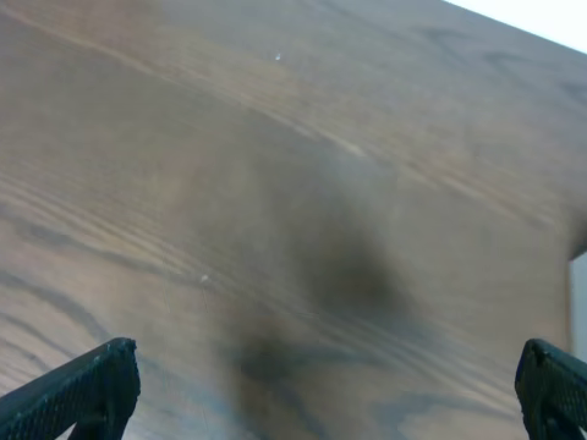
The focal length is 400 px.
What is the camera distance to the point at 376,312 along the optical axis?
1.022ft

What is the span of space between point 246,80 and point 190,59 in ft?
0.217

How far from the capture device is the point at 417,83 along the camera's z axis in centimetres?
45.7

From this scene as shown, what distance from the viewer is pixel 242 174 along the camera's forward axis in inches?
14.40

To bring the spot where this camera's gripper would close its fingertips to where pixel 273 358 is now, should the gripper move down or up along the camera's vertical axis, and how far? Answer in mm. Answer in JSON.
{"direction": "down", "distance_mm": 66}

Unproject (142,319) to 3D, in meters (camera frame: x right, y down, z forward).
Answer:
(-0.108, 0.072, 0.292)

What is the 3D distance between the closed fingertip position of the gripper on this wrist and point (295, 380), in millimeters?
202

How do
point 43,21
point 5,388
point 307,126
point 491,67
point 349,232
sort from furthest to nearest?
point 491,67 > point 43,21 > point 307,126 > point 349,232 > point 5,388

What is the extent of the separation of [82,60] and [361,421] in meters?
0.425

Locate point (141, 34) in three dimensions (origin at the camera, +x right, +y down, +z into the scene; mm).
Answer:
(-167, -204, 448)

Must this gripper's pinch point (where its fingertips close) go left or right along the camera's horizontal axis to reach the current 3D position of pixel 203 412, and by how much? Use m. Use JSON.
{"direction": "left", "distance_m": 0.065}

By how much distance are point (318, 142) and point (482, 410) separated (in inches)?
10.64

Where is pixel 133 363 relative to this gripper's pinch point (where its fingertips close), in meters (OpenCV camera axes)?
(-0.044, 0.001, 0.003)

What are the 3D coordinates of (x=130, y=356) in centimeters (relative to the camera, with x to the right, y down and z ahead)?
(-3.9, 3.3, 9.8)

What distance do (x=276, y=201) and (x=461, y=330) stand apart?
189mm

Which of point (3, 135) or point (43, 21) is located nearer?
point (3, 135)

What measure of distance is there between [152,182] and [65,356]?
0.148 m

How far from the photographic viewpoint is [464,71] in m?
0.479

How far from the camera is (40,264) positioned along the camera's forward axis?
12.04 inches

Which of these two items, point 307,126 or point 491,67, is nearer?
point 307,126

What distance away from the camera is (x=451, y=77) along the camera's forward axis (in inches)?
18.54

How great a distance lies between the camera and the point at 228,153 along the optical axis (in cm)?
37.6

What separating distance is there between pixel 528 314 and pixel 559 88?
0.330 meters

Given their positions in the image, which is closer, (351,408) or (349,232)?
(351,408)

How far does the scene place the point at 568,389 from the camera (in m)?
0.074

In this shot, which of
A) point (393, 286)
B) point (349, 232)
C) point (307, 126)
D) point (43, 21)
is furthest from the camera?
point (43, 21)

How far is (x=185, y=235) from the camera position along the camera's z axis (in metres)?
0.329
